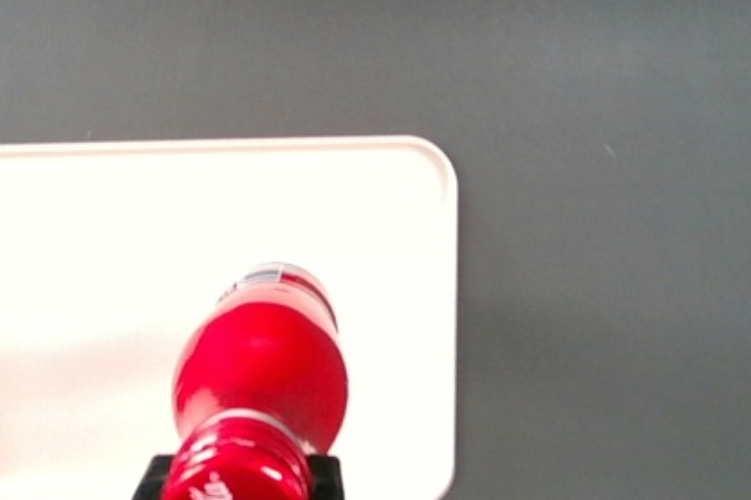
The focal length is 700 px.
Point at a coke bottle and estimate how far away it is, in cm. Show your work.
Pixel: (260, 372)
Endpoints: (176, 414), (337, 434)
Size in the image = √((337 - 176)² + (434 - 414)²) = 162 px
Actual size ≈ 4.0 cm
Distance = focal length · actual size / size in the image = 700 · 4.0 / 162 = 17.3 cm
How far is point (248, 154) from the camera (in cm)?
49.7
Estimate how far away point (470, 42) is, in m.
0.481
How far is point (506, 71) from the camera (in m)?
0.482
